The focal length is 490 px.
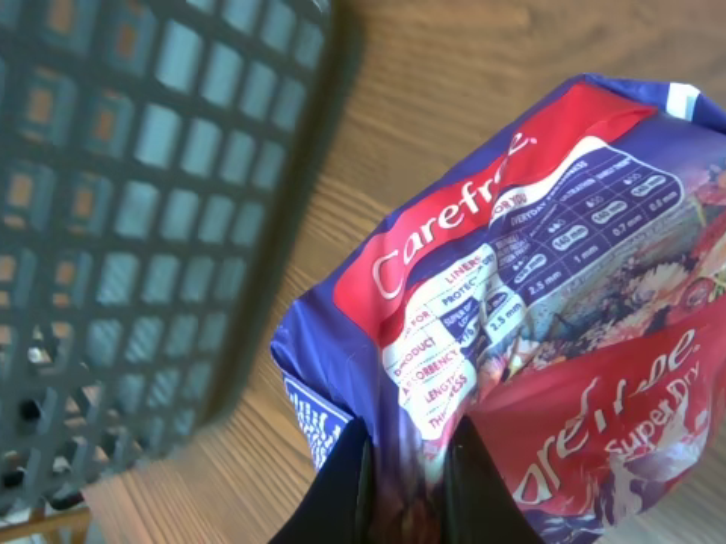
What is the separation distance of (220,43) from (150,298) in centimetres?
13.4

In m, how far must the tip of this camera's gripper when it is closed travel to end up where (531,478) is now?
0.028

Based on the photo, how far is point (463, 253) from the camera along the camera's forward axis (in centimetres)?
9.3

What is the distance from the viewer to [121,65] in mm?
205

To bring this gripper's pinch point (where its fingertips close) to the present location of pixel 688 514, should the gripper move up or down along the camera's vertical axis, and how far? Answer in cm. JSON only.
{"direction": "down", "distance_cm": 6.2}

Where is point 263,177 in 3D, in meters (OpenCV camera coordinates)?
(-0.057, -0.055, 0.288)

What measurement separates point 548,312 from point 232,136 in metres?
0.213

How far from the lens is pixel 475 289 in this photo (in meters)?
0.087

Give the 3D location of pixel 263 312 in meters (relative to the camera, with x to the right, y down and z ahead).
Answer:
(-0.070, 0.029, 0.356)

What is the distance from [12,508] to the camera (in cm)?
26.5

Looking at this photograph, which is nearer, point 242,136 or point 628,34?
point 628,34

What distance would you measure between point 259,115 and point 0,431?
0.651ft

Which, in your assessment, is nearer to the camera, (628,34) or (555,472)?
(555,472)

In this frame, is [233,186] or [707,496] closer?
[707,496]

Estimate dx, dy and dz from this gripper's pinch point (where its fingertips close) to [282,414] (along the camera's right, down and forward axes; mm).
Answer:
(-61, 65, 250)

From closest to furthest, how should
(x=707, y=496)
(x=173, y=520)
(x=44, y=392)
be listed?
(x=707, y=496), (x=44, y=392), (x=173, y=520)

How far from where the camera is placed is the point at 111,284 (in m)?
0.247

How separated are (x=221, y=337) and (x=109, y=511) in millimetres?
317

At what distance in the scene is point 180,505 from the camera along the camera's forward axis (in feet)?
1.385

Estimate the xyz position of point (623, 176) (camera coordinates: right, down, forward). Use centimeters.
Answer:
(5.2, -1.9, 9.4)

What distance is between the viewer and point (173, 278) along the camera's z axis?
0.273 meters

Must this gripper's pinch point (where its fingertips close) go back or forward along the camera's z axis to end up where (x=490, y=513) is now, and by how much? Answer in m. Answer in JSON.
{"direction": "back", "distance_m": 0.035}

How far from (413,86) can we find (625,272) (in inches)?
8.83

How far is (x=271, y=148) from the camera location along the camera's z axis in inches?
11.14

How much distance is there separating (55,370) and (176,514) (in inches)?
9.46

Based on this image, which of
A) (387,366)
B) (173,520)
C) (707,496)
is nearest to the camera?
(387,366)

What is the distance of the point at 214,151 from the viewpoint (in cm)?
25.6
